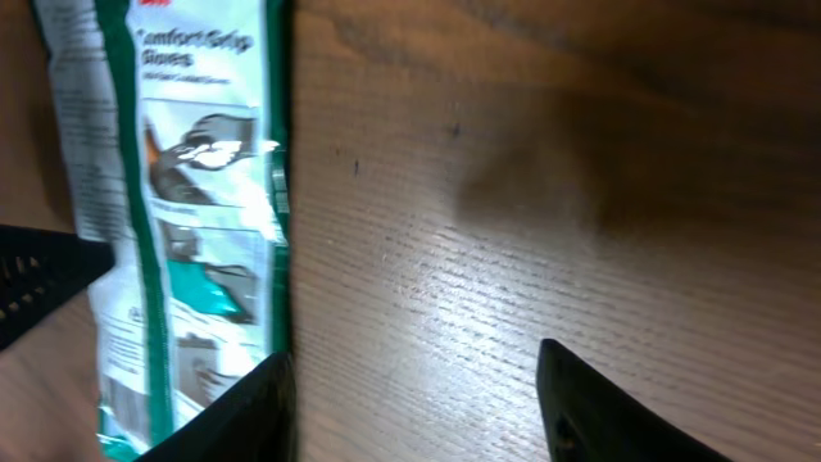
Input: sideways offset the packet at (167, 231) vs gripper
A. left: 4.4 inches B. right: 4.4 inches
Output: A.
Input: tcp to the packet at (167, 231) along the approach axis, how far
A. 8.4 inches B. 3.9 inches
Output: B.
